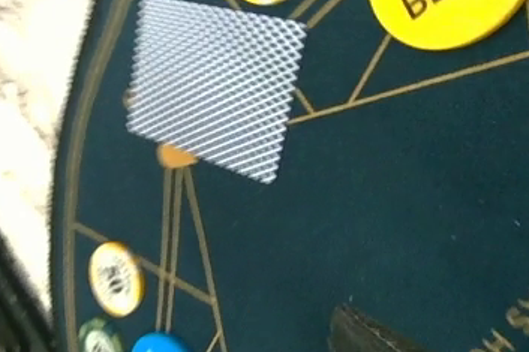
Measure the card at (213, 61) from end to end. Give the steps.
True size ≈ 6.4 cm
Endpoints: (195, 157), (224, 8)
Apparent size = √((224 − 195)² + (157 − 8)²) = 152 px
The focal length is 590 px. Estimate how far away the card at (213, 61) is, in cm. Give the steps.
Distance = focal length × true size / apparent size = 590 × 6.4 / 152 = 24.8 cm
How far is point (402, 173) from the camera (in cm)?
20.1
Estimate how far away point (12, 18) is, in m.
0.355
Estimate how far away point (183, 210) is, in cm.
27.9
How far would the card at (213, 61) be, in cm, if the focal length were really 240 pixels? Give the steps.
Distance = focal length × true size / apparent size = 240 × 6.4 / 152 = 10.1 cm
